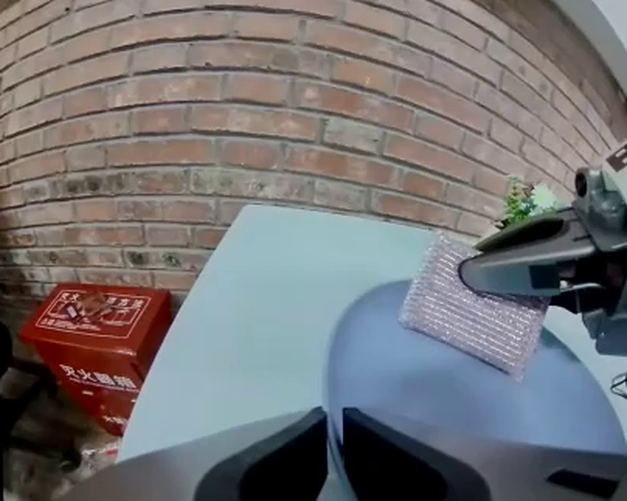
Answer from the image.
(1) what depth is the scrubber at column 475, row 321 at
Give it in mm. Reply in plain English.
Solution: The scrubber at column 475, row 321 has a depth from the camera of 161 millimeters.
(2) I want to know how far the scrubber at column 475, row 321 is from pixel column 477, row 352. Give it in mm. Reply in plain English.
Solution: In the real scene, the scrubber at column 475, row 321 and pixel column 477, row 352 are separated by 27 millimeters, point to point.
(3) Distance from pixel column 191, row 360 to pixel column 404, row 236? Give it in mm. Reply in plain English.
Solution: The distance from pixel column 404, row 236 to pixel column 191, row 360 is 408 millimeters.
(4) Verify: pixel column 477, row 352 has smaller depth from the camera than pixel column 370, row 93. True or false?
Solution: true
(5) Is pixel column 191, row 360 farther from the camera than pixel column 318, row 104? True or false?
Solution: false
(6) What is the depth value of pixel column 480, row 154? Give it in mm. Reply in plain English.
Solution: Pixel column 480, row 154 appears at a camera distance of 462 millimeters.
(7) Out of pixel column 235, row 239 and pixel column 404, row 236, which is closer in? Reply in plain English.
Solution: Between pixel column 235, row 239 and pixel column 404, row 236, the one more in the foreground is pixel column 235, row 239.
